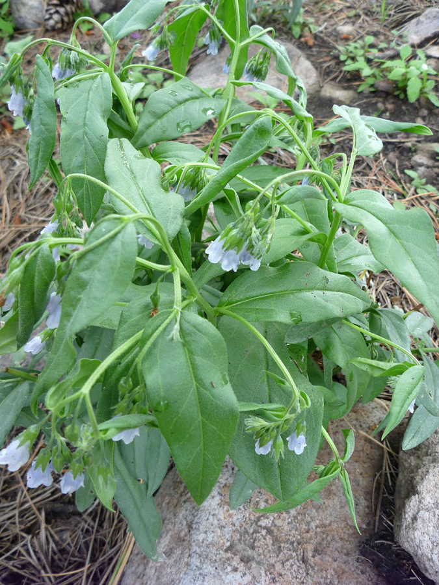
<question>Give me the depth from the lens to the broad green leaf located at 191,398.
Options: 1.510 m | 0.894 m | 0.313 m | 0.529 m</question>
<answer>0.313 m</answer>
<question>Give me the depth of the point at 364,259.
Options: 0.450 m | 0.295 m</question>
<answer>0.450 m</answer>
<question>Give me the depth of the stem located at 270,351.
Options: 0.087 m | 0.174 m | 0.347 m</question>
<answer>0.347 m</answer>
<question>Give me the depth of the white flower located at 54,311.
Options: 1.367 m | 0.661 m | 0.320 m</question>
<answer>0.320 m</answer>
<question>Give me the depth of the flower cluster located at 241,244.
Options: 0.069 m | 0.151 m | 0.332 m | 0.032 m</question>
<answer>0.332 m</answer>
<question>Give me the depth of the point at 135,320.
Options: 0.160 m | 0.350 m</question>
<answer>0.350 m</answer>
